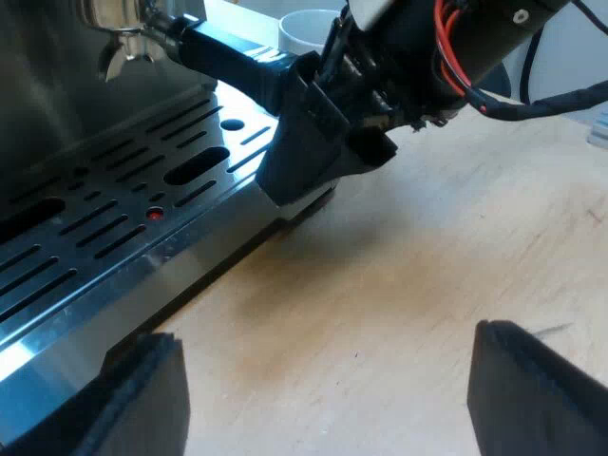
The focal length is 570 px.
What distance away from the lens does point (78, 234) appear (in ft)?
1.11

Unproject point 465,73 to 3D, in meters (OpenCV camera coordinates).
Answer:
(0.066, -0.072, 0.248)

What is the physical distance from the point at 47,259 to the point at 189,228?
0.08 m

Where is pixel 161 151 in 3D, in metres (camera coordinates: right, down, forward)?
(-0.106, -0.064, 0.408)

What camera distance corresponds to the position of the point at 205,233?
0.36 m

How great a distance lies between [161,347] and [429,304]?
0.31 metres

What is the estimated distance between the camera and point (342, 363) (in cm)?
35.0

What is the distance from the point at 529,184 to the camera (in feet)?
1.66

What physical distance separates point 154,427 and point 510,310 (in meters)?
0.34

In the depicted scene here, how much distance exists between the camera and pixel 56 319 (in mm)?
292

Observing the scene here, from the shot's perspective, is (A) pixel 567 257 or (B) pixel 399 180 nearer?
(A) pixel 567 257

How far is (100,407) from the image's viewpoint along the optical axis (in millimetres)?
86

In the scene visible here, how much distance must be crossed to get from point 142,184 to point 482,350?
309mm

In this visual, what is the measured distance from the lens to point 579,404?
83 mm

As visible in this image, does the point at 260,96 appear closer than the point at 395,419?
Yes

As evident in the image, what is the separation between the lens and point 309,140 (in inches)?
10.68

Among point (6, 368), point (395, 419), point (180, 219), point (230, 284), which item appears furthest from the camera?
point (230, 284)

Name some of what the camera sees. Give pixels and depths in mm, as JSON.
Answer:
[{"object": "espresso machine", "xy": [114, 218], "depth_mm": 351}]
